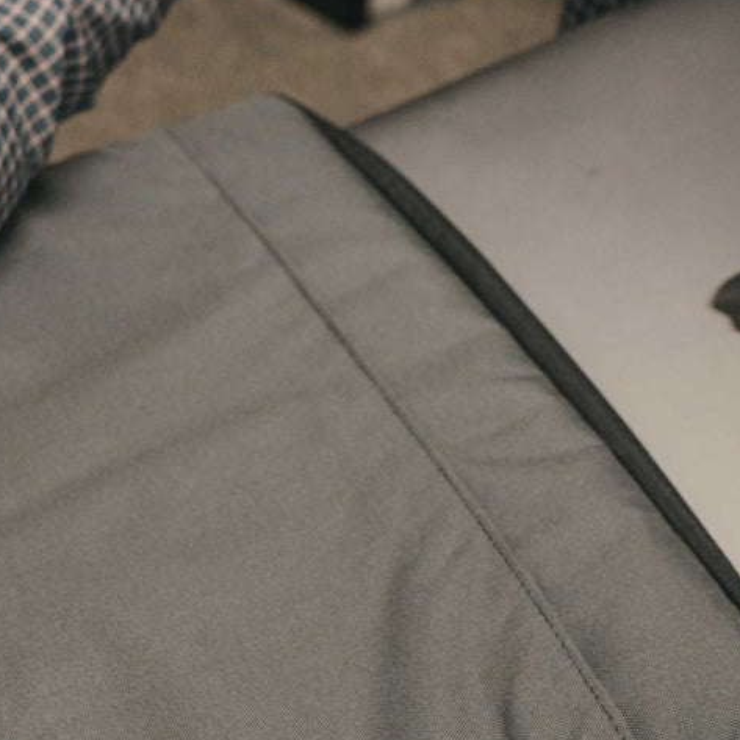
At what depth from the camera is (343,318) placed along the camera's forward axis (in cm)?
55

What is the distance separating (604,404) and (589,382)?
0.01m

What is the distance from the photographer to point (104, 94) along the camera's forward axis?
1780 millimetres

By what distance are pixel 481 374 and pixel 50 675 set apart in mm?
187

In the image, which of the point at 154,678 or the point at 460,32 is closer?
the point at 154,678

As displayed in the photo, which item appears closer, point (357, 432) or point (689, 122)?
point (357, 432)

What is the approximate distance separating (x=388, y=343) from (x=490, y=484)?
8cm

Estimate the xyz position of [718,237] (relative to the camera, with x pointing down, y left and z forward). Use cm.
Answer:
(-5, -14, 59)

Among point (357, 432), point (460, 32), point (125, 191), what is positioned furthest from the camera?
point (460, 32)

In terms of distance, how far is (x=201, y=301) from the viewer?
561 mm

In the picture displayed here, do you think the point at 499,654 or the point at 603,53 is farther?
the point at 603,53

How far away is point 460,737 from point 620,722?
0.16 ft

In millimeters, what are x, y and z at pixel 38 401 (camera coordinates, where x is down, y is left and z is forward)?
(12, 123, 531)

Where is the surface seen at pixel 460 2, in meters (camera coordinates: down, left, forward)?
(-0.52, -0.13, 2.05)

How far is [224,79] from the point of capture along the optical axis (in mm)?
1842

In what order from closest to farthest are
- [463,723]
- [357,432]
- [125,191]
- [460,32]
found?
[463,723] < [357,432] < [125,191] < [460,32]

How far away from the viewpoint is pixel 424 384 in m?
0.53

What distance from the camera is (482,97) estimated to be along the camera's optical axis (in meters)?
0.67

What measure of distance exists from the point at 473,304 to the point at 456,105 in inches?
6.0

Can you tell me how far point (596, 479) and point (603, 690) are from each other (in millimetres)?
81

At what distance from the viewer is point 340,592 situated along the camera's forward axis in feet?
1.52

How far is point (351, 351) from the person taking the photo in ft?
1.77

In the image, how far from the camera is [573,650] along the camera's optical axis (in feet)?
1.45
